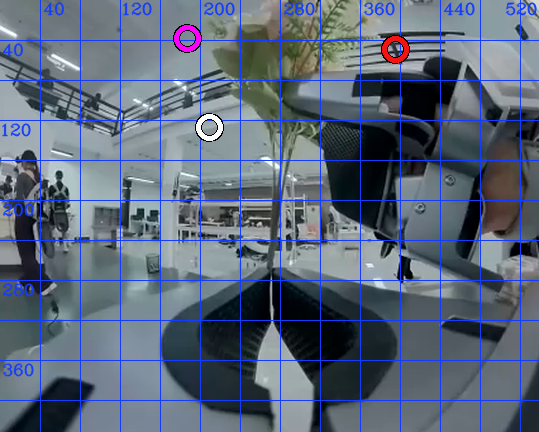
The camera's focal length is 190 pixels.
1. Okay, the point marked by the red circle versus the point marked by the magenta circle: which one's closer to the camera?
the point marked by the red circle
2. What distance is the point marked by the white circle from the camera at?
about 2.65 m
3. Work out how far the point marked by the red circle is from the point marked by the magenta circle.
about 4.74 m
